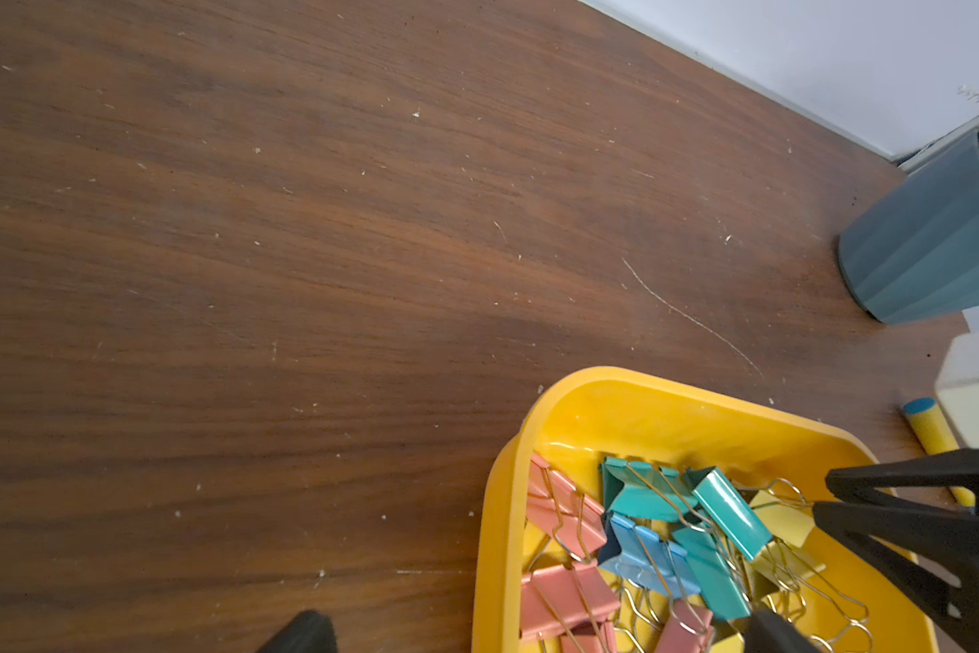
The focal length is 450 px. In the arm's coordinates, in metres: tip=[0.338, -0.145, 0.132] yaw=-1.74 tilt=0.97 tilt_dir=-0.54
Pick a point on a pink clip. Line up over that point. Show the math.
Pink clip: at (565, 513)
Where the gripper would land: (408, 599)
Offset right in the image ≈ 0.069 m
Offset up in the image ≈ 0.034 m
Image right, in the arm's axes = (cos(yaw), sin(yaw)) = (cos(-1.74), sin(-1.74)) = (-0.168, -0.986)
Image up, in the arm's axes = (-sin(yaw), cos(yaw)) = (0.986, -0.168)
Move = offset right * image right + offset up * image up = 0.069 * (-0.168, -0.986) + 0.034 * (0.986, -0.168) = (0.022, -0.074) m
New position = tip + move = (0.338, -0.145) + (0.022, -0.074) = (0.360, -0.219) m
Length of the move = sqrt(0.022^2 + (-0.074)^2) = 0.077 m
Already lined up (within 0.02 m)? 0.077 >= 0.02, so no
